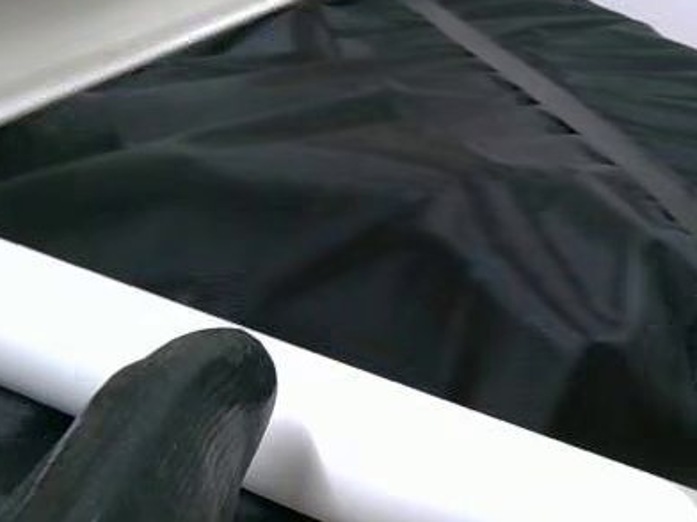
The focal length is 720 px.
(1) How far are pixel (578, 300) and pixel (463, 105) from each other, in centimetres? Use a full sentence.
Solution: Pixel (578, 300) and pixel (463, 105) sit about 16.7 centimetres from each other.
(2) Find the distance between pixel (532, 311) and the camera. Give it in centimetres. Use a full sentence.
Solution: From where the picture was taken, pixel (532, 311) is about 16.2 centimetres away.
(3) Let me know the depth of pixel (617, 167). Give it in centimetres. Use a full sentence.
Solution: The camera is separated from pixel (617, 167) by 24.6 centimetres.
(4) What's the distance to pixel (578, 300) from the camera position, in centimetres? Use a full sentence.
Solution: The range from the camera to pixel (578, 300) is 16.6 centimetres.
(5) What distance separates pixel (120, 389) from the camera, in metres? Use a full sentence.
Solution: The estimated depth of pixel (120, 389) from the camera is 0.078 metres.
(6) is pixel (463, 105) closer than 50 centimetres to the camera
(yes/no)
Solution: Yes
